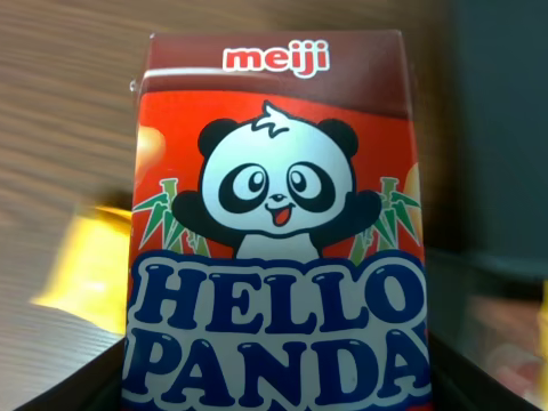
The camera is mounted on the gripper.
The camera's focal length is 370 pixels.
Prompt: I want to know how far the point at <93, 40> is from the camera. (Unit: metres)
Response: About 0.23 meters.

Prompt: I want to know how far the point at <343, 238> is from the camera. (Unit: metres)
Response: About 0.07 meters.

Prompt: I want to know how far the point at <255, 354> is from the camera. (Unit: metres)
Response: About 0.06 meters.

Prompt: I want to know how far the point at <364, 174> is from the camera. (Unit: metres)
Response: About 0.07 meters.

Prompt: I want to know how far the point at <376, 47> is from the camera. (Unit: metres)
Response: About 0.08 meters.

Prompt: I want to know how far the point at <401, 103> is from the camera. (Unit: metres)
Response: About 0.07 meters.

